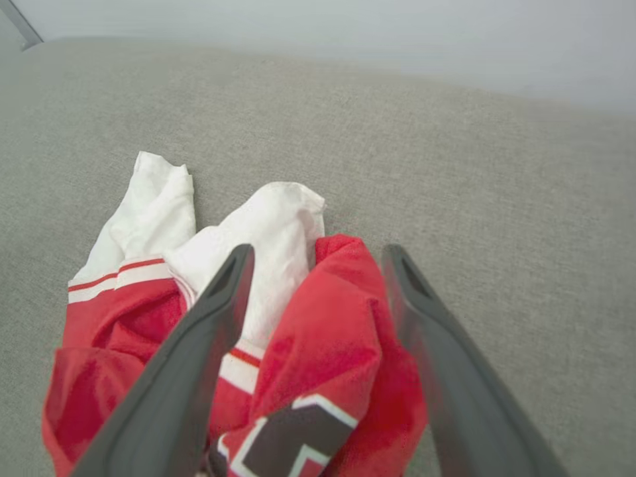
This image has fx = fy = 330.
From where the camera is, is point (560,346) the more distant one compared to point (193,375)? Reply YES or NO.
YES
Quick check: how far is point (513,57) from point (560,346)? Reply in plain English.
From point (513,57) to point (560,346) it is 0.385 meters.
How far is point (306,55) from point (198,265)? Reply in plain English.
As the crow flies, point (306,55) to point (198,265) is 0.471 meters.
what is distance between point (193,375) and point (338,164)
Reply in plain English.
The real-world distance between point (193,375) and point (338,164) is approximately 0.222 meters.
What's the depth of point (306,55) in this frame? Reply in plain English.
The range from the camera to point (306,55) is 0.521 meters.
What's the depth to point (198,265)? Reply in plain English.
The camera is separated from point (198,265) by 0.171 meters.
